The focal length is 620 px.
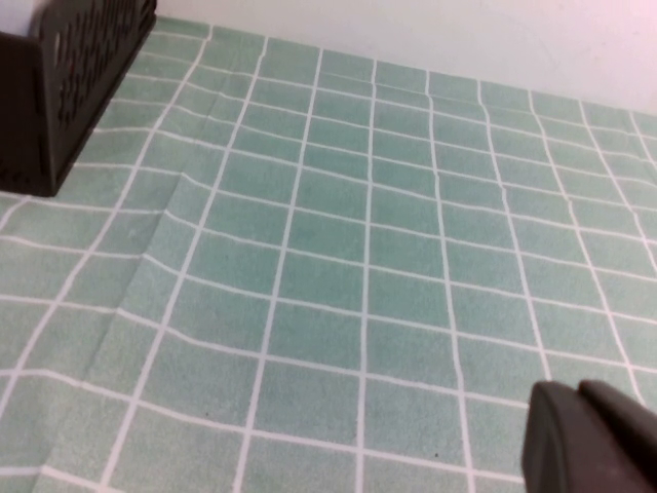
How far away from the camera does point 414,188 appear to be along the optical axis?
0.413 metres

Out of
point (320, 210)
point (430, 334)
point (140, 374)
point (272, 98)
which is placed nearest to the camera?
point (140, 374)

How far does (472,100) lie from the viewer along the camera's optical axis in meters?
0.526

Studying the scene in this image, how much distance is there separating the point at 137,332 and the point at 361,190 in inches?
7.06

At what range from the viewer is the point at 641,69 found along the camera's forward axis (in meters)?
0.547

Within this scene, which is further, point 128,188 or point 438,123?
point 438,123

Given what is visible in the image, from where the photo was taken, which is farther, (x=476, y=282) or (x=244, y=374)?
(x=476, y=282)

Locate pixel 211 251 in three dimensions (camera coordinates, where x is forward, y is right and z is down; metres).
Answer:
(0.327, -0.058, -0.002)

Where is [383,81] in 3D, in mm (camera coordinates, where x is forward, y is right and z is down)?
(515, 51, -143)

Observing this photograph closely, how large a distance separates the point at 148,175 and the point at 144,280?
8.6 cm

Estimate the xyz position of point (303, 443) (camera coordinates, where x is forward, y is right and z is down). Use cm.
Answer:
(25.7, -0.8, 7.8)

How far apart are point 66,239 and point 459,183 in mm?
255

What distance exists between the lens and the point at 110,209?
1.091ft

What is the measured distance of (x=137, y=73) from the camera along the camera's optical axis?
17.50 inches

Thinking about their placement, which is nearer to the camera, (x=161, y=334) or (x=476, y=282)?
(x=161, y=334)

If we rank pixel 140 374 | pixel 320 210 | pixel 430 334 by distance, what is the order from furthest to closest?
pixel 320 210 → pixel 430 334 → pixel 140 374

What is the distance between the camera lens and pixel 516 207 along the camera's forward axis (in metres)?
0.421

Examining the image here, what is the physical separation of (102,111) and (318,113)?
0.151 m

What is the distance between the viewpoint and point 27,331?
0.265 m

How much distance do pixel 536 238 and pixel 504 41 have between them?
0.217 meters

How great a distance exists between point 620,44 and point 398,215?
0.967 ft

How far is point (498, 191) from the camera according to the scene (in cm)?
43.1

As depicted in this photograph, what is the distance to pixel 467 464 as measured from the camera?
267mm
